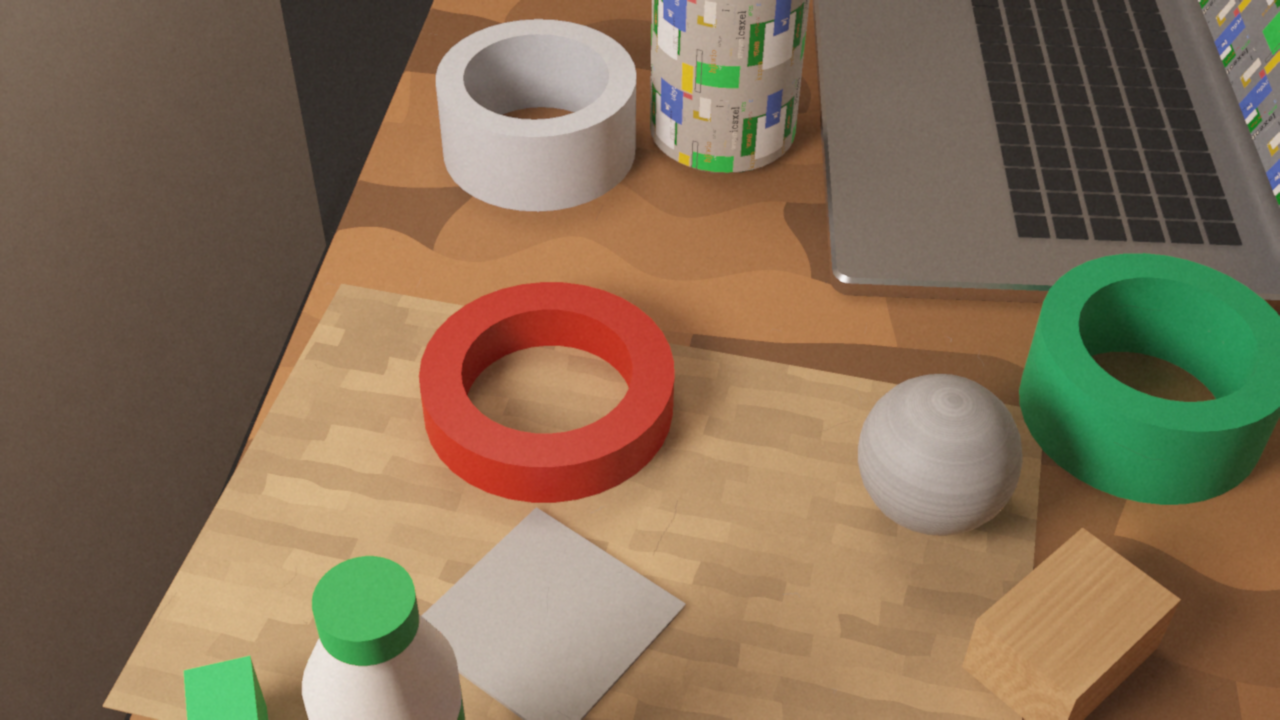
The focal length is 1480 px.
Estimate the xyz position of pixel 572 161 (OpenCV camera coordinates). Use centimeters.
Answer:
(-3.4, -10.1, 75.0)

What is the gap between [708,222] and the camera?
30.09 inches

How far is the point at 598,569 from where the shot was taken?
0.608m

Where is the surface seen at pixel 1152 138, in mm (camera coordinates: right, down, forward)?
(276, -119, 796)

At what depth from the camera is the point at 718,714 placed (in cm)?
56.5

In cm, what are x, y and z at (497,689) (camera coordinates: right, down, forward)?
(-5.5, 12.6, 56.9)

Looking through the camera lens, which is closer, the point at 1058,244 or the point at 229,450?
the point at 1058,244

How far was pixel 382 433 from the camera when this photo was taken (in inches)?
26.03

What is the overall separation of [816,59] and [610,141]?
0.552ft

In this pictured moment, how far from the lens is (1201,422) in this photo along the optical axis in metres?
0.607

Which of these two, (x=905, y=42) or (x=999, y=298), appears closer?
(x=999, y=298)

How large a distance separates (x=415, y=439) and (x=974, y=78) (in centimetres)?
38.9

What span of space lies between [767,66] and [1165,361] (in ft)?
0.786

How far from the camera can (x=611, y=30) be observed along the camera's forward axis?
0.885 meters

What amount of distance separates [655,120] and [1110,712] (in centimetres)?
38.5

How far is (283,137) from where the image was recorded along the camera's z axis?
5.164 ft

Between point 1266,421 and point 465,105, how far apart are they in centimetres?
40.5

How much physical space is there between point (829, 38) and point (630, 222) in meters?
0.190

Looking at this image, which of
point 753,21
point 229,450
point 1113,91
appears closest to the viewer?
point 753,21

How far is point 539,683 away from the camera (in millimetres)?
571

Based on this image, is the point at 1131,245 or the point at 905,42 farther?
the point at 905,42

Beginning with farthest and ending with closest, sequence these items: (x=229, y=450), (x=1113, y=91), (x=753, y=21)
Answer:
(x=229, y=450), (x=1113, y=91), (x=753, y=21)

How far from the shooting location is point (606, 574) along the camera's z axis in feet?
1.990
